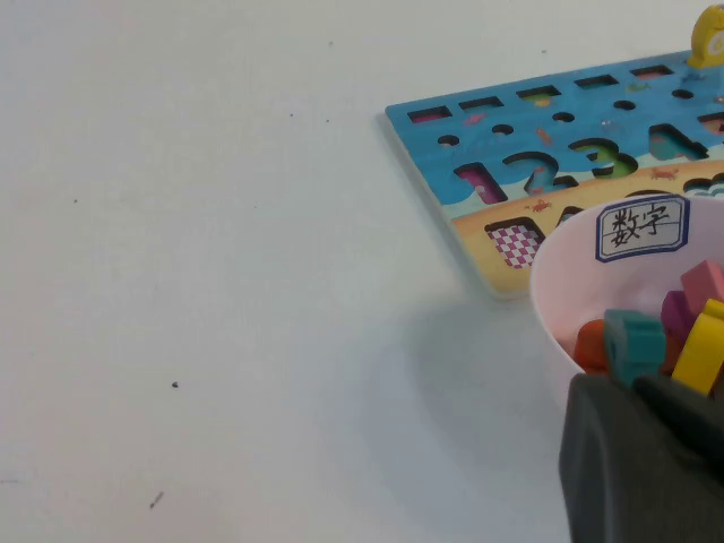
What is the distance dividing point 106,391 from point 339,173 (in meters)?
0.175

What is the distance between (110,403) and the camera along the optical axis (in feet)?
0.891

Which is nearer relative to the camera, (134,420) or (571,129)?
(134,420)

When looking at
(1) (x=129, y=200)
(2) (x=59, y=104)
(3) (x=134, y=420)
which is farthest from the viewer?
(2) (x=59, y=104)

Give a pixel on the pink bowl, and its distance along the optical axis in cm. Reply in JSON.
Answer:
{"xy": [554, 284], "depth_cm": 26.4}

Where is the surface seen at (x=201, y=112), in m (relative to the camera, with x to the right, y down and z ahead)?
(-0.105, -0.107, 0.447)

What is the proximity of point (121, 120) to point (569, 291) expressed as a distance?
309mm

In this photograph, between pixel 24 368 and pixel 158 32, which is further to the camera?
pixel 158 32

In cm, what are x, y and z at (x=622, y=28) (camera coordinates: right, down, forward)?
(19.0, -18.3, 51.0)

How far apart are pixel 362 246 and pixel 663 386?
0.236m

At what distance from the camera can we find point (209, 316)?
0.305 m

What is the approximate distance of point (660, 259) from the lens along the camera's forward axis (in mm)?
284

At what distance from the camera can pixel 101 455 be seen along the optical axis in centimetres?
25.3

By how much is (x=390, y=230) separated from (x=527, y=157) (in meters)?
0.096

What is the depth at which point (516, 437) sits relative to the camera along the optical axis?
9.77 inches

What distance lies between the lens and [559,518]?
0.736 feet

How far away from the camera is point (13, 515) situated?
23.7cm

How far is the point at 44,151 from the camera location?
16.42 inches
